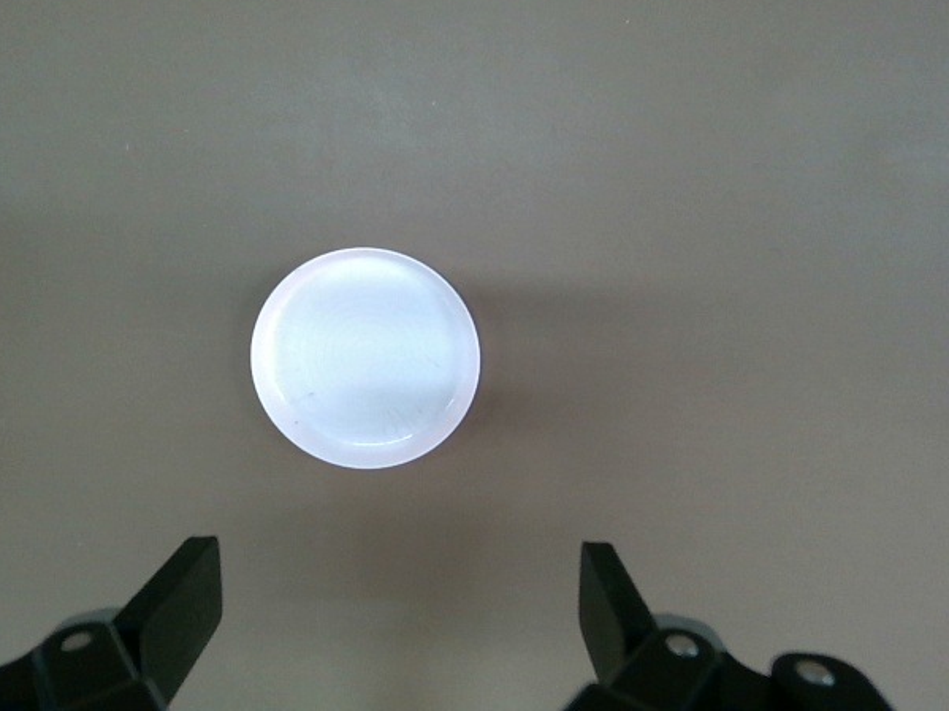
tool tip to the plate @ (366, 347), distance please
around 35.6 cm
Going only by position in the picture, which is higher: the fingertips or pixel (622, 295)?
pixel (622, 295)
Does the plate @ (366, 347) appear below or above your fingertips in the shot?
above
